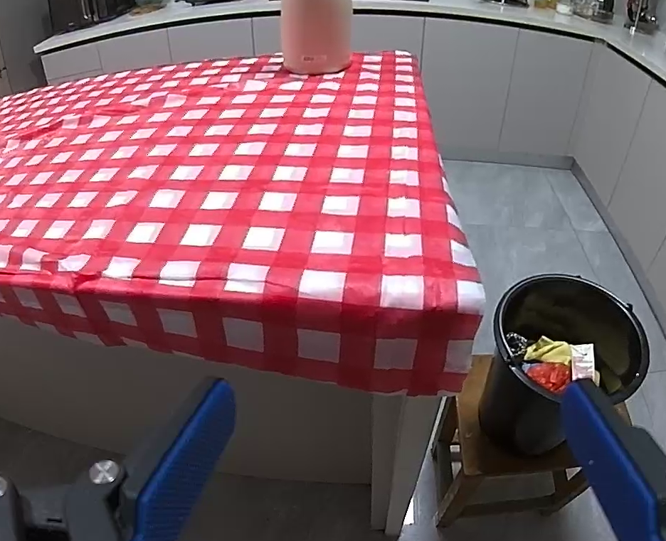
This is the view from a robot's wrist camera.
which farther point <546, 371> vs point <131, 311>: point <546, 371>
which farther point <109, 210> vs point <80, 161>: point <80, 161>
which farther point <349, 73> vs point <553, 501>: point <553, 501>
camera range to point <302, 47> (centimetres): 68
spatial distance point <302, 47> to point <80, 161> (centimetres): 41
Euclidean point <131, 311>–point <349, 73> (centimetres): 56
